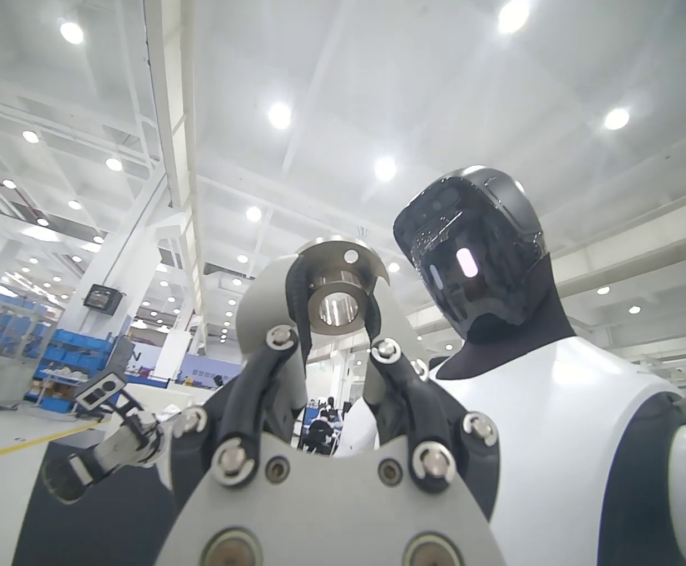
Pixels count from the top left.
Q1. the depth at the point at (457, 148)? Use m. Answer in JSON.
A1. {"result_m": 4.62}

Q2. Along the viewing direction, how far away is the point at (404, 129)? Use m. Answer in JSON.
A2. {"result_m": 4.50}

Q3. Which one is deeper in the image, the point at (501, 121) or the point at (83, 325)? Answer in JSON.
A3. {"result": "point at (83, 325)"}

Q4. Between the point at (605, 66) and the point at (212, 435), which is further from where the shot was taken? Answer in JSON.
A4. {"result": "point at (605, 66)"}

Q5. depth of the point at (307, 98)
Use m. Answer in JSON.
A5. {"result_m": 4.28}

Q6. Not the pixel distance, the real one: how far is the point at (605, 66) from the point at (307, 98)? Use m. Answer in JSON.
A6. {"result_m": 4.38}

